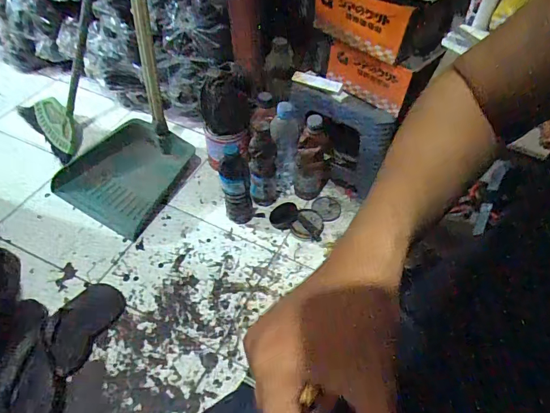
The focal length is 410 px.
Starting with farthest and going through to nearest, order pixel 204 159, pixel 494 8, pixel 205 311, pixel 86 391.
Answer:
pixel 204 159 > pixel 205 311 > pixel 86 391 > pixel 494 8

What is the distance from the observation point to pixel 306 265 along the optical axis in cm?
89.2

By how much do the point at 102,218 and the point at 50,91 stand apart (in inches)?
23.25

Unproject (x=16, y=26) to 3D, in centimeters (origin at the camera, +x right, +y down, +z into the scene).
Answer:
(-70.2, -49.0, 116.5)

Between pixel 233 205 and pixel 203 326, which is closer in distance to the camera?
pixel 203 326

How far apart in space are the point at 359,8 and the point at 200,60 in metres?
0.348

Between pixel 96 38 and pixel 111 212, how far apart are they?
0.434 meters

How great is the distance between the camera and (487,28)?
66.7 centimetres

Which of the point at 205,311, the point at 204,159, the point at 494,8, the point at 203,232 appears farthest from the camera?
the point at 204,159

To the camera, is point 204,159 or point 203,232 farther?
point 204,159

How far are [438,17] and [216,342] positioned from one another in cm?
72.5

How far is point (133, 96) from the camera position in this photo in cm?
113.1

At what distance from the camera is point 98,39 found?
40.71 inches

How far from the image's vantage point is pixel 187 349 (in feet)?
2.565

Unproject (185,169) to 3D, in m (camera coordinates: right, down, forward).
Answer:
(-0.216, -0.088, 1.017)

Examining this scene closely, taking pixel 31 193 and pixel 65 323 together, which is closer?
pixel 65 323

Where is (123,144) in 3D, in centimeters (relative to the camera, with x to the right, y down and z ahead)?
(-36.8, -15.1, 102.9)

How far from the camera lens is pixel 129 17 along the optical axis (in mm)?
931

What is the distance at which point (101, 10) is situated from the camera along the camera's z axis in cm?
96.4

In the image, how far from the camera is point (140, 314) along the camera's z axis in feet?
2.696

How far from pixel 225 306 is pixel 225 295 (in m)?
0.024

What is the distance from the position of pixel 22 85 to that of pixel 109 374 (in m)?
0.977

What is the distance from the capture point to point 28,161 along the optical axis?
3.467ft
